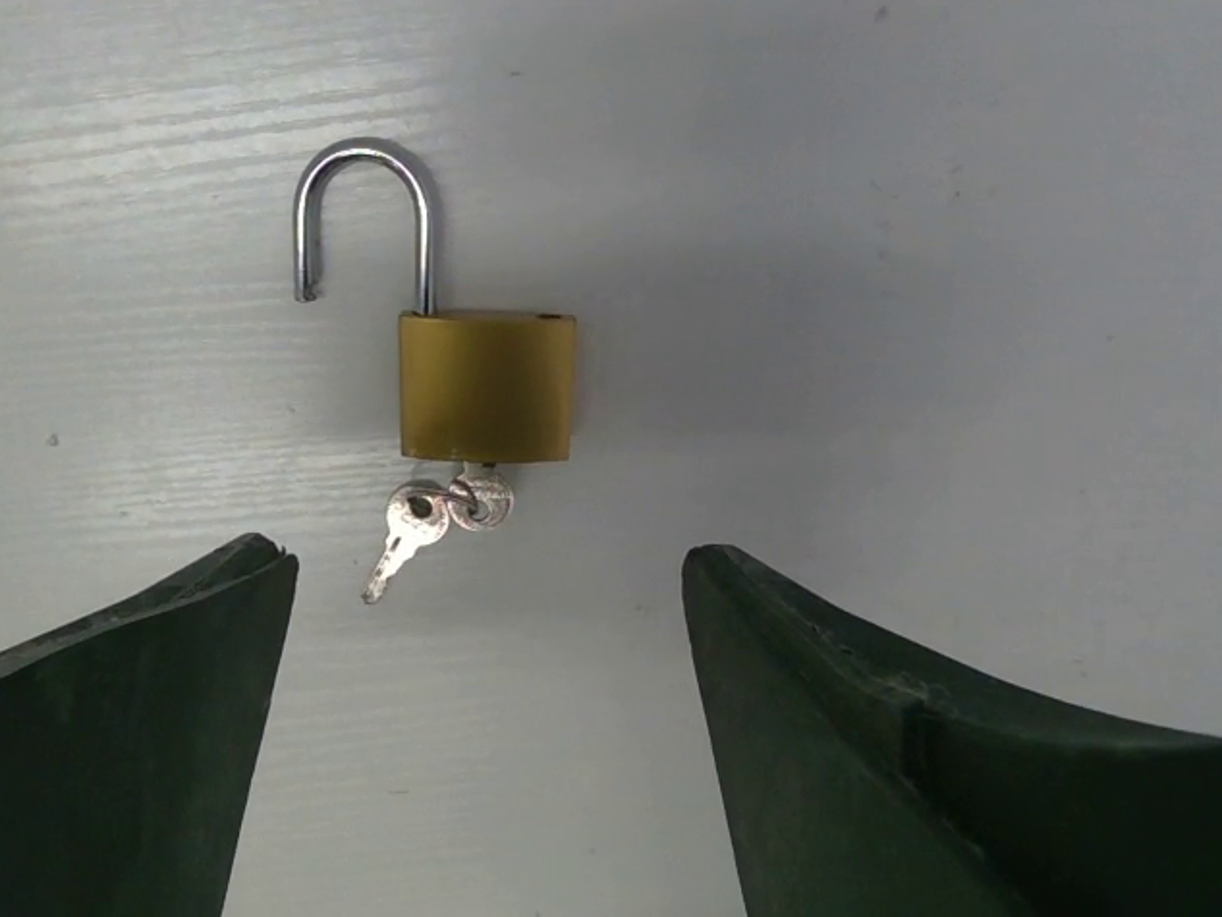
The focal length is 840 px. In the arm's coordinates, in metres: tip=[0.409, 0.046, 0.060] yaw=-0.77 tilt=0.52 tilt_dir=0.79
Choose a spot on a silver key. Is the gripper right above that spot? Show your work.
Silver key: at (416, 512)
Going straight down, the gripper lands at: (484, 471)
Offset right in the picture: about -0.016 m
Offset up in the picture: about -0.015 m
Picture right, in the arm's axes = (cos(yaw), sin(yaw)) = (cos(-0.77), sin(-0.77)) = (0.718, -0.696)
Picture up, in the arm's axes = (-sin(yaw), cos(yaw)) = (0.696, 0.718)
Move = offset right * picture right + offset up * picture up = -0.016 * (0.718, -0.696) + (-0.015) * (0.696, 0.718) = (-0.022, 0.000) m
Goal = tip + move = (0.409, 0.046) + (-0.022, 0.000) = (0.387, 0.046) m
Distance to move = sqrt((-0.022)^2 + 0.000^2) = 0.022 m
Lined up (within 0.02 m)? 0.022 >= 0.02, so no
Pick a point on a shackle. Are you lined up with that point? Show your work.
Shackle: at (381, 153)
Going straight down, the gripper lands at: (484, 471)
Offset right in the picture: about -0.022 m
Offset up in the picture: about 0.067 m
Picture right, in the arm's axes = (cos(yaw), sin(yaw)) = (cos(-0.77), sin(-0.77)) = (0.718, -0.696)
Picture up, in the arm's axes = (-sin(yaw), cos(yaw)) = (0.696, 0.718)
Move = offset right * picture right + offset up * picture up = -0.022 * (0.718, -0.696) + 0.067 * (0.696, 0.718) = (0.031, 0.063) m
Goal = tip + move = (0.409, 0.046) + (0.031, 0.063) = (0.440, 0.109) m
Distance to move = sqrt(0.031^2 + 0.063^2) = 0.070 m
Lined up (within 0.02 m)? 0.070 >= 0.02, so no
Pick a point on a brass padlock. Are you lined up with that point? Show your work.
Brass padlock: at (489, 361)
Going straight down, the gripper lands at: (484, 471)
Offset right in the picture: about 0.000 m
Offset up in the picture: about 0.025 m
Picture right, in the arm's axes = (cos(yaw), sin(yaw)) = (cos(-0.77), sin(-0.77)) = (0.718, -0.696)
Picture up, in the arm's axes = (-sin(yaw), cos(yaw)) = (0.696, 0.718)
Move = offset right * picture right + offset up * picture up = 0.000 * (0.718, -0.696) + 0.025 * (0.696, 0.718) = (0.017, 0.018) m
Goal = tip + move = (0.409, 0.046) + (0.017, 0.018) = (0.426, 0.064) m
Distance to move = sqrt(0.017^2 + 0.018^2) = 0.025 m
Lined up (within 0.02 m)? 0.025 >= 0.02, so no
